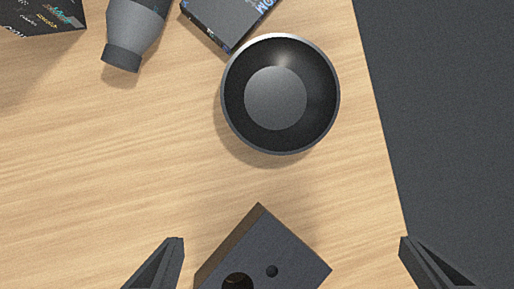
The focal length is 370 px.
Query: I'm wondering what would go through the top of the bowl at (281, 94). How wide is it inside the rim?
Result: 0.10 metres
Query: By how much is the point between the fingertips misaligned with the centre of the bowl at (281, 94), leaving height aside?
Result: 0.08 metres
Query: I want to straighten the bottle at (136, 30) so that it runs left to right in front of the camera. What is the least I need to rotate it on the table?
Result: 72°
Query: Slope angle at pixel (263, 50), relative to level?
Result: 53°
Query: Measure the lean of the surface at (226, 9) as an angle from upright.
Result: 90°
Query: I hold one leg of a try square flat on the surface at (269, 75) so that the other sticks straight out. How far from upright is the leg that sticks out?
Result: 0°
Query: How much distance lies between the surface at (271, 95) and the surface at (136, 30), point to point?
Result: 0.13 metres
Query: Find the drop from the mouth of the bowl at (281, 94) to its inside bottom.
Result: 0.03 metres
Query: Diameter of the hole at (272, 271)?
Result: 0.01 metres
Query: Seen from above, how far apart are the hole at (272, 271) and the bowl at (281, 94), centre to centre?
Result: 0.15 metres
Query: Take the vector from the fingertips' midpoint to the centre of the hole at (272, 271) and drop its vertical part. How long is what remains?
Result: 0.07 metres
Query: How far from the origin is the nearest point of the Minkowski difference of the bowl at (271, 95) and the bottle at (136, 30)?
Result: 0.06 metres
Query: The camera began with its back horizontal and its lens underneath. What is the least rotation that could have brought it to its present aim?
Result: 8°
